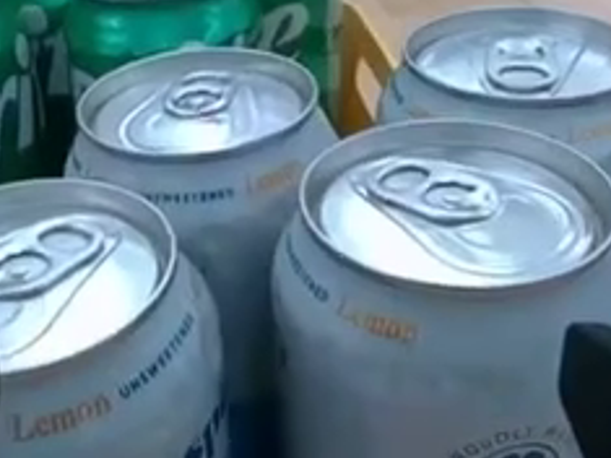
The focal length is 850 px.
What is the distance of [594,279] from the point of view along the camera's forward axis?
0.142 metres

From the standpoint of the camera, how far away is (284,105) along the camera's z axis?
18.8 cm

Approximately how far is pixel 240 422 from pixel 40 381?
7.0 cm

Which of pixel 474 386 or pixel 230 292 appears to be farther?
pixel 230 292

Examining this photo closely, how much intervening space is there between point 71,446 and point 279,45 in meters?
0.207

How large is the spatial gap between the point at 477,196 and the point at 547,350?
0.100 feet

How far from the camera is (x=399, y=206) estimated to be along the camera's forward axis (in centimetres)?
15.4

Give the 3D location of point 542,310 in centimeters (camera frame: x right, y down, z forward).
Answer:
(3.6, 1.3, 13.7)

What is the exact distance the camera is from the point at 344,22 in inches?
13.67

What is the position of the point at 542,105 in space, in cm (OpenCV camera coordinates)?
(4.9, -2.6, 18.3)

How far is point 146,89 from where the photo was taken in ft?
0.639

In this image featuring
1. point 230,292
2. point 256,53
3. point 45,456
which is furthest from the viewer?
point 256,53

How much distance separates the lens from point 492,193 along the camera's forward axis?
0.155 m

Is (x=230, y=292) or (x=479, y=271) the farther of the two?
(x=230, y=292)

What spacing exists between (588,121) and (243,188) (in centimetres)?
7.5

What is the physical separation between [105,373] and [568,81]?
0.123 m

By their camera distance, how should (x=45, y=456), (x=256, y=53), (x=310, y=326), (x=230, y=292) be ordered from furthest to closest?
(x=256, y=53) → (x=230, y=292) → (x=310, y=326) → (x=45, y=456)

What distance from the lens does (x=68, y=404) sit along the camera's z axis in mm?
125

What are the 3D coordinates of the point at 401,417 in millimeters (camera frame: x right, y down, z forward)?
(16, 31, 144)

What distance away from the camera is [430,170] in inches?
6.40

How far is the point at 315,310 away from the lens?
146 mm

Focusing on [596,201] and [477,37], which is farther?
[477,37]

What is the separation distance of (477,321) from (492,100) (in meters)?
0.065
